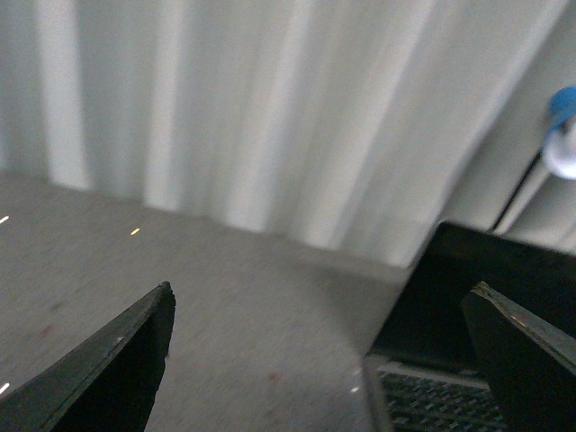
Operator: Were the laptop located at 427,384 dragged directly toward the gripper, would it drift left or right in this view?
Robot: Left.
Operator: If you stood behind the camera looking the way it points, which hand would be on the side of the keyboard located at 427,405: right or left?
Robot: Right.
